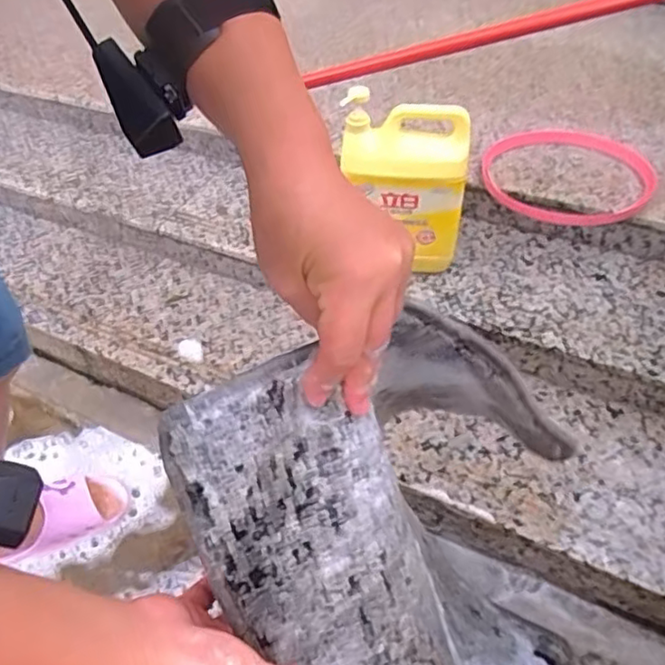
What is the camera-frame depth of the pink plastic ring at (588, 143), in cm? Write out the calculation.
Edges: (481, 158), (656, 188)
Real size parallel to the image plane: about 29.5 cm
Size in the image = sqrt((656 - 481)^2 + (188 - 158)^2) = 178 px
Focal length: about 640 px
Depth = focal length * real size / size in the image = 640 * 29.5 / 178 = 106.1 cm
